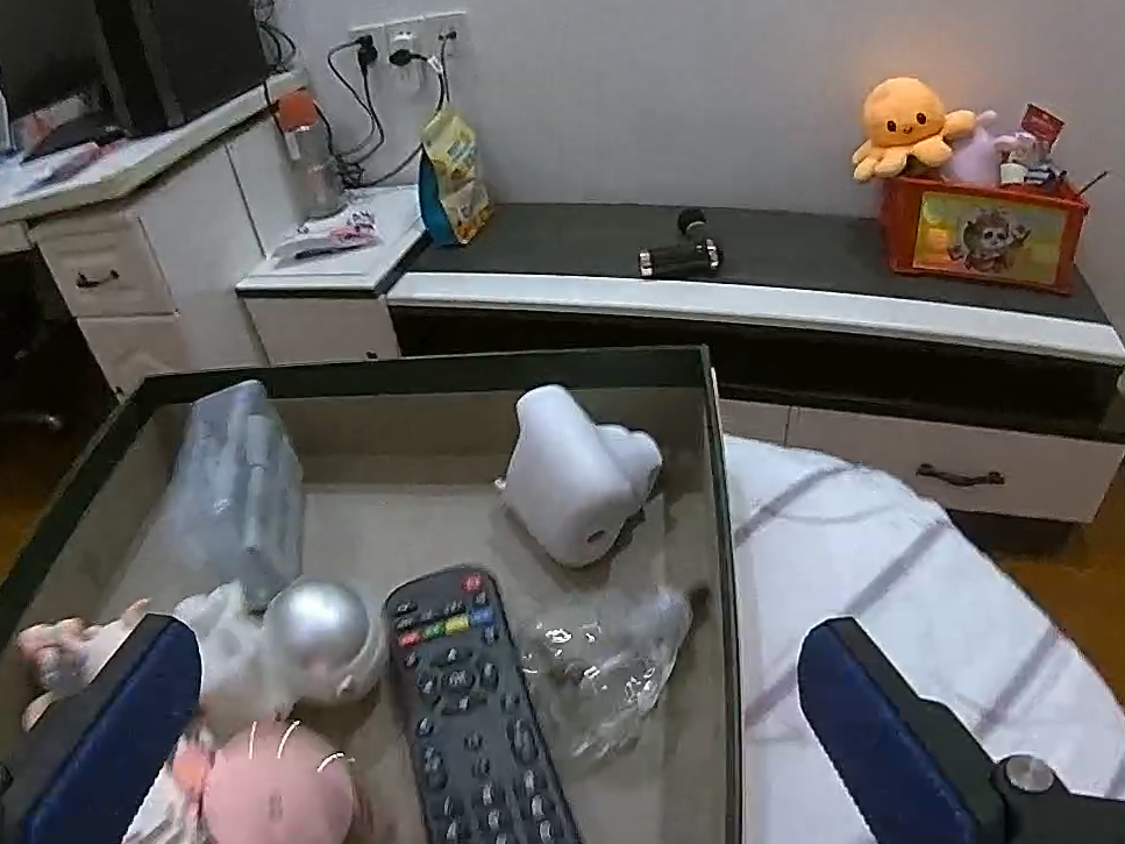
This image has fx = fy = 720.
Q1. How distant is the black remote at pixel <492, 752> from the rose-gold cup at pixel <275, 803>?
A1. 70 millimeters

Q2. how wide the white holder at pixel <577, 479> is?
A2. 52 millimeters

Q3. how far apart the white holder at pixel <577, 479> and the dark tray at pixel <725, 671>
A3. 89 millimeters

